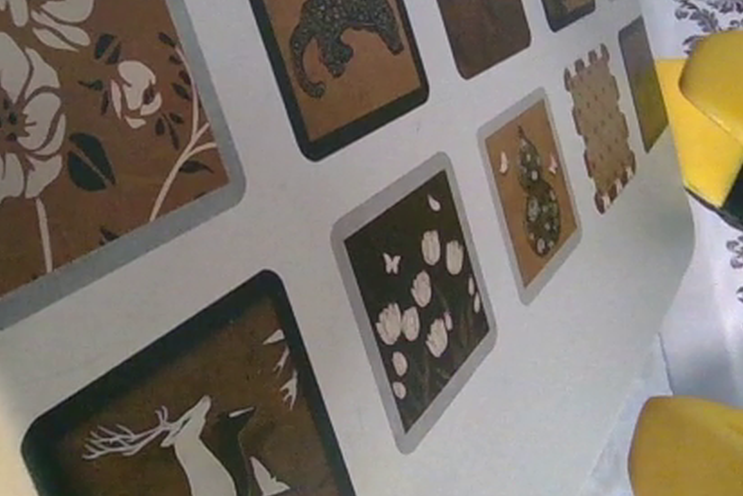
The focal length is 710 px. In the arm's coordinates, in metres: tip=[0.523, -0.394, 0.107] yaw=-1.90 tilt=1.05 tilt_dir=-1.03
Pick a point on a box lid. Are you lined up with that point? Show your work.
Box lid: pixel (249, 219)
Where the gripper would land if it went straight down: (279, 429)
Offset right in the picture ≈ -0.011 m
Offset up in the picture ≈ 0.026 m
Picture right, in the arm's axes = (cos(yaw), sin(yaw)) = (cos(-1.90), sin(-1.90)) = (-0.323, -0.946)
Picture up, in the arm's axes = (-sin(yaw), cos(yaw)) = (0.946, -0.323)
Move = offset right * picture right + offset up * picture up = -0.011 * (-0.323, -0.946) + 0.026 * (0.946, -0.323) = (0.028, 0.002) m
Goal = tip + move = (0.523, -0.394) + (0.028, 0.002) = (0.551, -0.392) m
Distance to move = sqrt(0.028^2 + 0.002^2) = 0.028 m
Lined up (within 0.02 m)? 0.028 >= 0.02, so no
